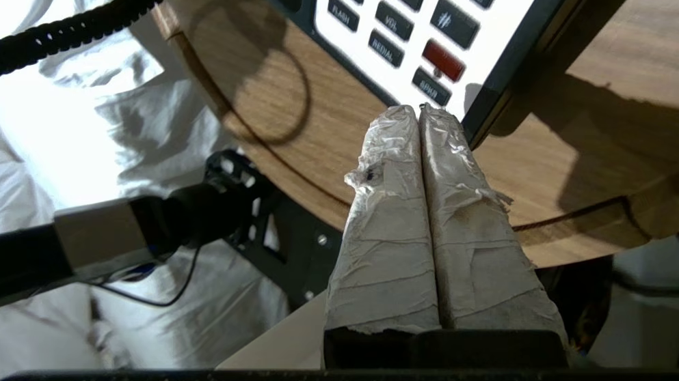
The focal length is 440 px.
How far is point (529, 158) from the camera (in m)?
0.173
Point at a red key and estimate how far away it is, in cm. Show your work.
Pixel: (435, 54)
Endpoints: (425, 46), (461, 75)
Apparent size = sqrt((461 - 425)**2 + (75 - 46)**2) = 46 px
True size ~ 1.5 cm
Depth = focal length * true size / apparent size = 440 * 1.5 / 46 = 14.3 cm
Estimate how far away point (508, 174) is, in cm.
18.1
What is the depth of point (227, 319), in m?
1.007
